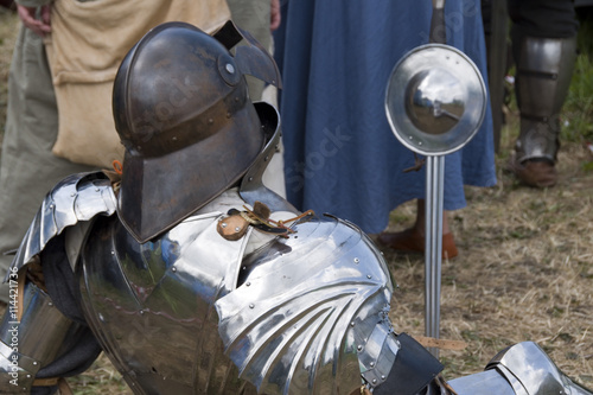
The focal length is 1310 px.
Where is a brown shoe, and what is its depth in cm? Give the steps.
Position in the image: (416, 242)
Endpoints: (377, 237), (456, 247)
Apparent size = √((456 - 377)² + (247 - 237)²) = 80 px
True size ≈ 21.7 cm
Depth = focal length × true size / apparent size = 1310 × 21.7 / 80 = 355.3 cm
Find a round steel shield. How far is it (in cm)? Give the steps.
Position in the image: (435, 100)
Endpoints: (432, 154), (439, 44)
Apparent size = √((439 - 432)² + (154 - 44)²) = 110 px
True size ≈ 22.6 cm
Depth = focal length × true size / apparent size = 1310 × 22.6 / 110 = 269.1 cm
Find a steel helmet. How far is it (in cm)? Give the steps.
Position in the image: (184, 121)
Endpoints: (146, 240), (229, 21)
Apparent size = √((229 - 146)² + (240 - 21)²) = 234 px
True size ≈ 38.5 cm
Depth = focal length × true size / apparent size = 1310 × 38.5 / 234 = 215.5 cm
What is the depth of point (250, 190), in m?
2.223
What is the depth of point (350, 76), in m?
3.247
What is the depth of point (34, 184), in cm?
311.6
